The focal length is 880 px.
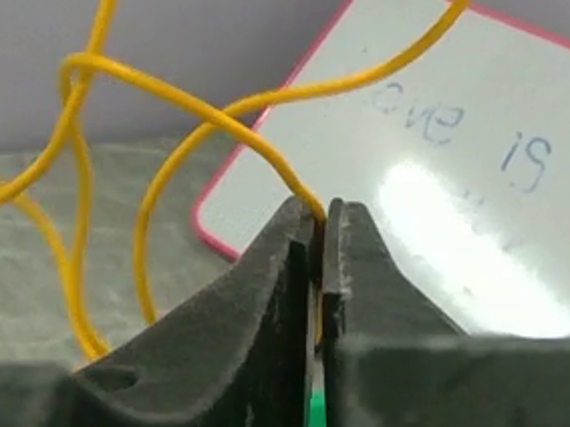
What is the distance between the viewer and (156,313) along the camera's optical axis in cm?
69.4

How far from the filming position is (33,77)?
2.649ft

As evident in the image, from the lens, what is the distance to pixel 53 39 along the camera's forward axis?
79.2 centimetres

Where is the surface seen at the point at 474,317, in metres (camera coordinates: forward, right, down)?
(0.662, 0.144, 0.077)

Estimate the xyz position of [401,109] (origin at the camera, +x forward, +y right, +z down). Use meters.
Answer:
(0.737, 0.100, -0.089)

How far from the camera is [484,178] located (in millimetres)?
688

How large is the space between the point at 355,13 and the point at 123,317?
339 millimetres

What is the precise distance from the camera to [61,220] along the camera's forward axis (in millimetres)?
760

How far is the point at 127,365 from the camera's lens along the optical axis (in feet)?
0.267

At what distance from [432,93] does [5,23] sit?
37.4 centimetres

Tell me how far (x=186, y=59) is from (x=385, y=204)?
0.924 feet

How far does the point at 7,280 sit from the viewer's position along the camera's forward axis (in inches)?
27.30

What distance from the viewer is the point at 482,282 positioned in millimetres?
656

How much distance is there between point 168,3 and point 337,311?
0.766 m

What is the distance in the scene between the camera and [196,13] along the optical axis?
842 mm

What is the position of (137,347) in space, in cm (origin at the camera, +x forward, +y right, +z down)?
(8.8, -1.4, 1.3)

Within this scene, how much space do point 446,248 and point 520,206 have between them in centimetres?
6.7
